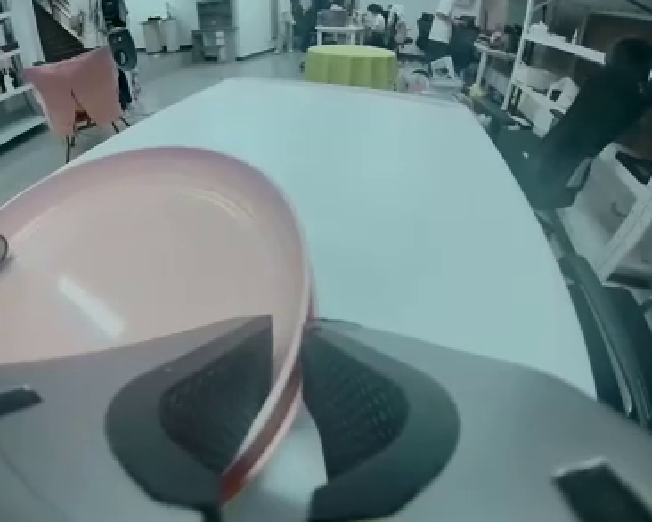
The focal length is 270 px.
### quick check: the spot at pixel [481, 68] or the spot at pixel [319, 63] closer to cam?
the spot at pixel [319, 63]

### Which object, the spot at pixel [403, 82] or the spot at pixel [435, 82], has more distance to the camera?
the spot at pixel [403, 82]

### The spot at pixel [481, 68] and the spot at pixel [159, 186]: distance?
approximately 4.22 m

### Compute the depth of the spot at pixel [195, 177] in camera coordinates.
approximately 0.17 m

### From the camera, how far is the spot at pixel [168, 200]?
approximately 0.17 m

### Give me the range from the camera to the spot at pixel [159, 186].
approximately 0.17 m

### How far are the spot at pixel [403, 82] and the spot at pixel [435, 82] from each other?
approximately 0.72 m

